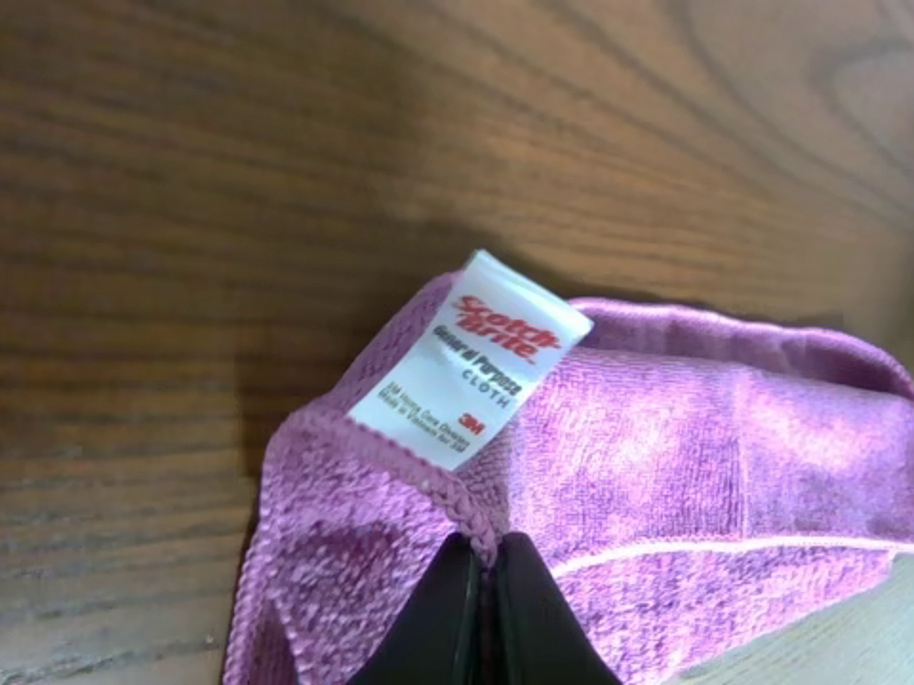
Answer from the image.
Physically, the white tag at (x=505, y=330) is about 4.6 centimeters in length.
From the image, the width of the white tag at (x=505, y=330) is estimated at 2.6 centimeters.
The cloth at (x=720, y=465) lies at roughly 20.4 centimeters from the camera.
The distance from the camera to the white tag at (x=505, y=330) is 13.6 centimeters.
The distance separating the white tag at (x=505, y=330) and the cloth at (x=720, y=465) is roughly 10.9 centimeters.
